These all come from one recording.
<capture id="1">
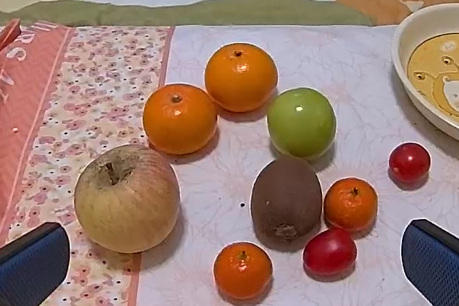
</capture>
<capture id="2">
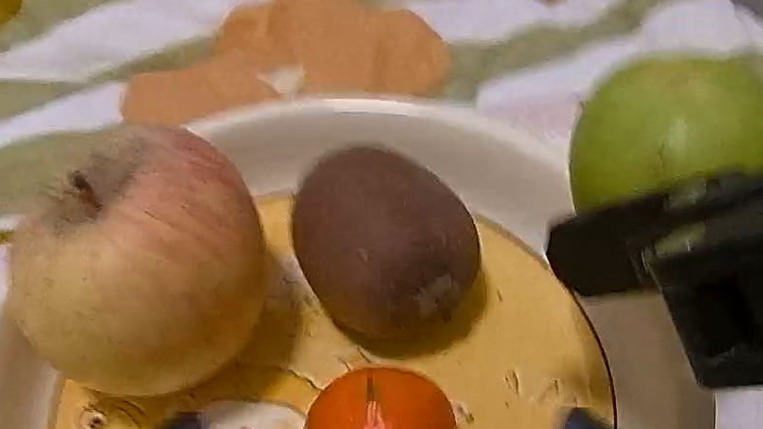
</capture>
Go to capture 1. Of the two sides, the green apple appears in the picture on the right.
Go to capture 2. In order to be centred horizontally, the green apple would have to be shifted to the left.
